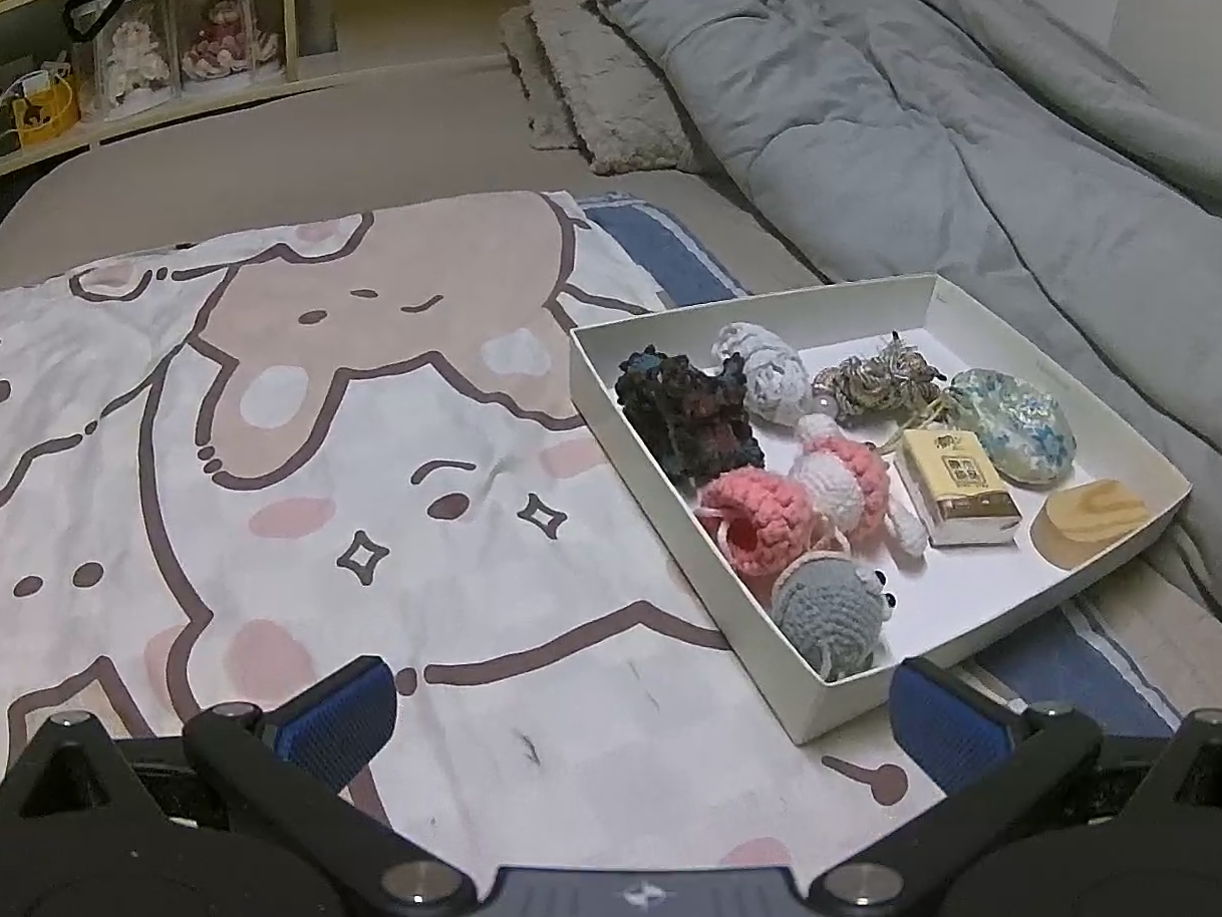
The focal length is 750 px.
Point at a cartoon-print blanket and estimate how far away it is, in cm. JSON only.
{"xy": [168, 484], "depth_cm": 38.0}
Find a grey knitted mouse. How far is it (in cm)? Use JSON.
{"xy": [831, 606], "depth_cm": 30.5}
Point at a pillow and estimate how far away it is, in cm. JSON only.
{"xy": [630, 121], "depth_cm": 81.1}
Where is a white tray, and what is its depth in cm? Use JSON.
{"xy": [958, 601], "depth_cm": 36.9}
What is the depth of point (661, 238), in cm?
64.1
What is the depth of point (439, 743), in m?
0.29
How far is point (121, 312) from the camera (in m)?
0.50
